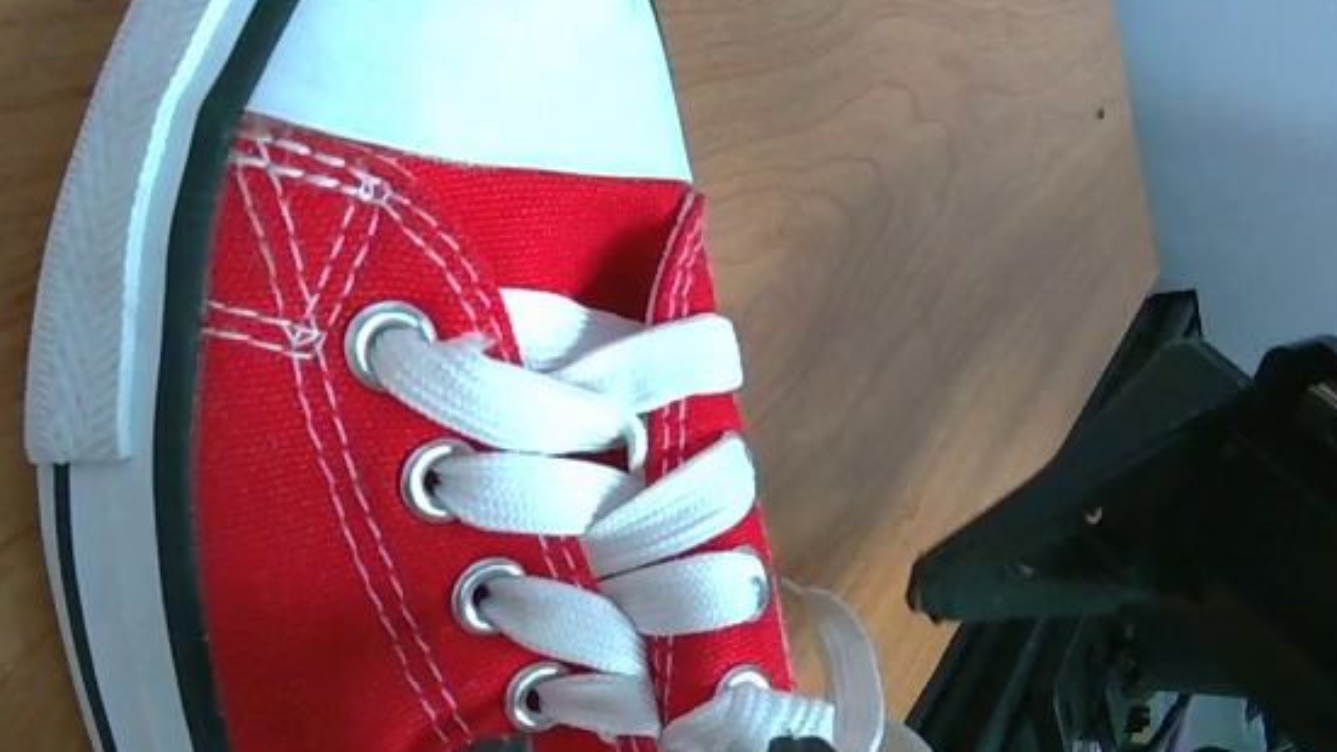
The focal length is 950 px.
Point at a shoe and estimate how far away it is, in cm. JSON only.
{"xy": [382, 425], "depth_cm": 10.3}
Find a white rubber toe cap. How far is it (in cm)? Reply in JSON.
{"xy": [474, 18], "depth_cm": 10.6}
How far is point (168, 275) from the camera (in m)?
0.091
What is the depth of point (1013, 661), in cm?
33.5
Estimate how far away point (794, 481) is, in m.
0.233
